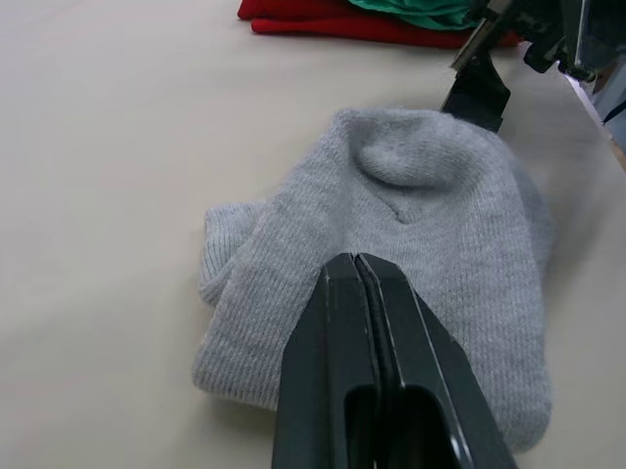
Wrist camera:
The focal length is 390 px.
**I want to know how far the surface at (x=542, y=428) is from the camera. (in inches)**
3 inches.

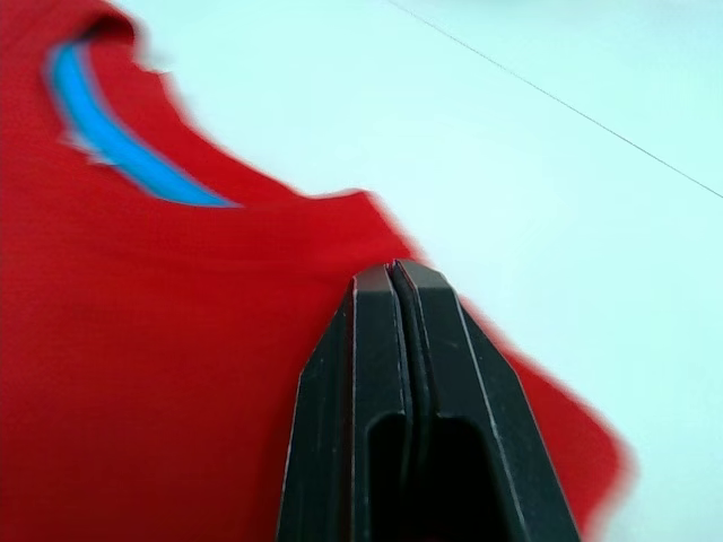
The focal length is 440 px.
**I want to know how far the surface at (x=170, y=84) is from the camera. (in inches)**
6 inches.

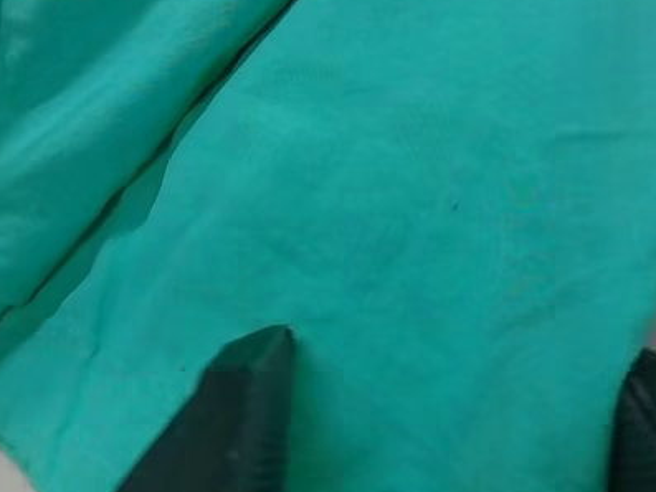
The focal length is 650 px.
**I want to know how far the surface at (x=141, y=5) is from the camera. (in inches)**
5 inches.

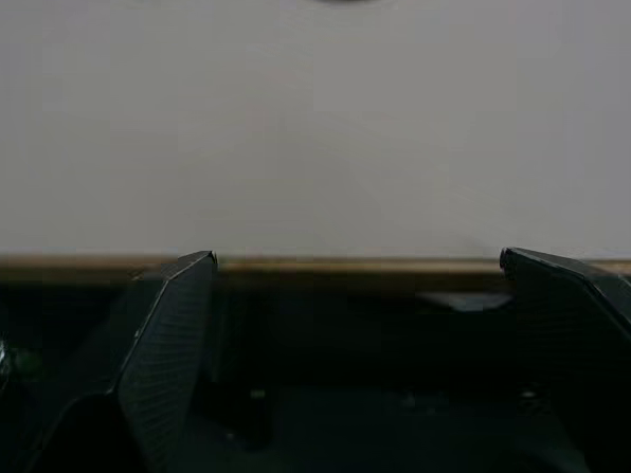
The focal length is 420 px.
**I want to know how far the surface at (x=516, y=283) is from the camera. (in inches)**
4 inches.

